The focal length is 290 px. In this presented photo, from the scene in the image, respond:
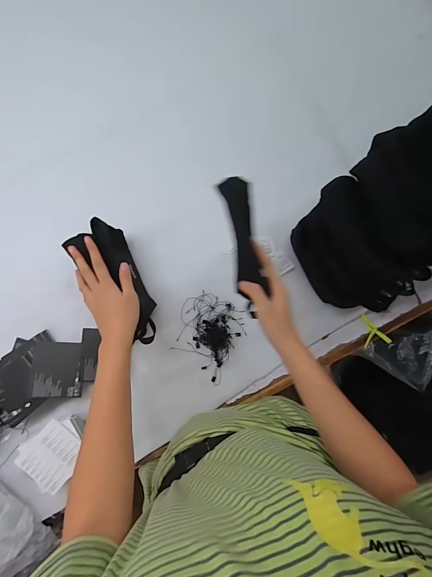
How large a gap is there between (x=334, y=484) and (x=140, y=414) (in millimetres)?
411

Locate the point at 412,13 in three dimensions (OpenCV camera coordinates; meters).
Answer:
(0.378, -0.529, 0.554)

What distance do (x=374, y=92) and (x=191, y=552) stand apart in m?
0.66

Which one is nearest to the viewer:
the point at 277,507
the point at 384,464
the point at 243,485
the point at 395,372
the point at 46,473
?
the point at 277,507

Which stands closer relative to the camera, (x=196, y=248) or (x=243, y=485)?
(x=243, y=485)

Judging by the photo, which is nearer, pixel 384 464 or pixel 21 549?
pixel 384 464

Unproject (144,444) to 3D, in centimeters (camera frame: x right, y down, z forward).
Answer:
(-13.9, 30.2, 55.8)

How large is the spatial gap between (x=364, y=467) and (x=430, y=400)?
0.85m

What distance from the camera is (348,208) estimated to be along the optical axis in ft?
1.52

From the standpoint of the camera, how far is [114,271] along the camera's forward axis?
460 millimetres

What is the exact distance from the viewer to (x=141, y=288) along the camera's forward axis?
1.777ft

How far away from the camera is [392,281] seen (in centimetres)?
46.7

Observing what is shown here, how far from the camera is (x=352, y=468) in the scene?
0.35 m

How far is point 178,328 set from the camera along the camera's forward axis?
0.56 meters

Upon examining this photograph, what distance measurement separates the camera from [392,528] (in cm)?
20.3

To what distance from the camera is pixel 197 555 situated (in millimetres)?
208

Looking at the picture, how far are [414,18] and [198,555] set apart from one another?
0.89 meters

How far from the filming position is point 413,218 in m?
0.40

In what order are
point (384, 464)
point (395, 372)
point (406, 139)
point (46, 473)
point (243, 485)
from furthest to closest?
point (395, 372)
point (46, 473)
point (406, 139)
point (384, 464)
point (243, 485)

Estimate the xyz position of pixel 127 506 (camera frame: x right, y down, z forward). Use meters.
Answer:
(-0.100, 0.246, 0.324)

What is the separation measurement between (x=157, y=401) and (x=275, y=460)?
323 millimetres

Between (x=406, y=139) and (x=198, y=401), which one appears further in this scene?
(x=198, y=401)

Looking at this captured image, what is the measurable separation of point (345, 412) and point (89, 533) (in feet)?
1.03
